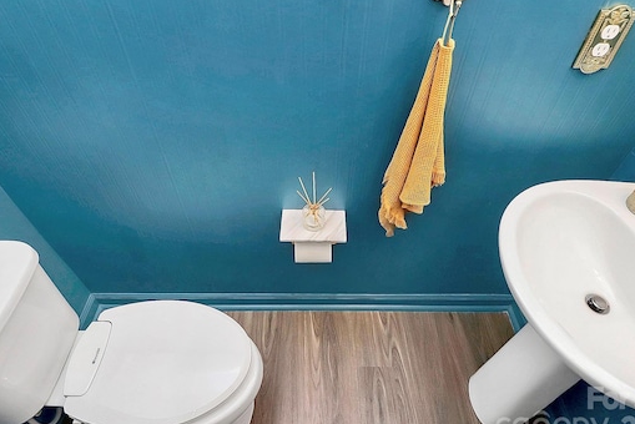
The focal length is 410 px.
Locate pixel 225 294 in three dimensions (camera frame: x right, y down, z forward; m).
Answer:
(-0.36, 0.32, 1.62)

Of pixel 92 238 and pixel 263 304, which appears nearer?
pixel 92 238

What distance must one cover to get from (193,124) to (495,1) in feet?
2.49

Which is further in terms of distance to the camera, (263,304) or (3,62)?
(263,304)

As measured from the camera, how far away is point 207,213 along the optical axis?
4.32ft

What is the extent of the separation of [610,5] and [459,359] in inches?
47.6

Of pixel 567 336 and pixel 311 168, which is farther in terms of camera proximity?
pixel 311 168

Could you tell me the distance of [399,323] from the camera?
165cm

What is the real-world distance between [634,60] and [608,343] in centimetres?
65

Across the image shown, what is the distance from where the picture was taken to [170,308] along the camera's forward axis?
1.19 m

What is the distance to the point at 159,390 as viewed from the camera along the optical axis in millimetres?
1059

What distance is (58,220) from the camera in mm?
1314

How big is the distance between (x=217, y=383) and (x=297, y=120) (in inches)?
27.6

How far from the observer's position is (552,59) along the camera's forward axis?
0.94 metres

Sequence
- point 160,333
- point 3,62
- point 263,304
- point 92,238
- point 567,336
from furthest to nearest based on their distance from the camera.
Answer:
point 263,304 → point 92,238 → point 160,333 → point 3,62 → point 567,336

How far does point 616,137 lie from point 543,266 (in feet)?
1.45

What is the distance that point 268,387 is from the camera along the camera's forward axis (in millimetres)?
1485

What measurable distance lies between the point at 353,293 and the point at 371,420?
438mm

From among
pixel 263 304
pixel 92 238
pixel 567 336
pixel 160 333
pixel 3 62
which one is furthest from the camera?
pixel 263 304

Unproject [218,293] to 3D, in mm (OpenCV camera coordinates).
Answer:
(-385, 317, 1623)

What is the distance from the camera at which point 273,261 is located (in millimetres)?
1483

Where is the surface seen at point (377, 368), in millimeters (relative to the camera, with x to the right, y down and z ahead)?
(219, 570, 1530)

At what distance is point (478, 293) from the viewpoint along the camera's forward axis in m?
1.63
